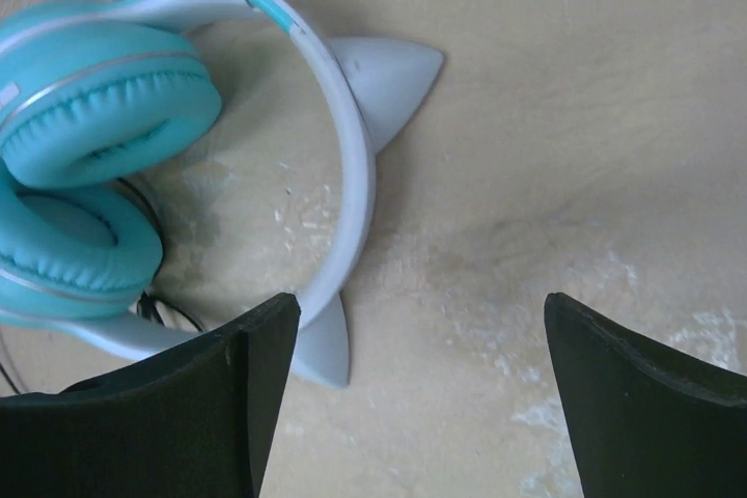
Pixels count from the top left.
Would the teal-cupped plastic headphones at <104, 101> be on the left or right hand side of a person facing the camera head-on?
right
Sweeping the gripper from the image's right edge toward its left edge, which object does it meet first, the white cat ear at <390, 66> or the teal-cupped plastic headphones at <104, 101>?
the white cat ear
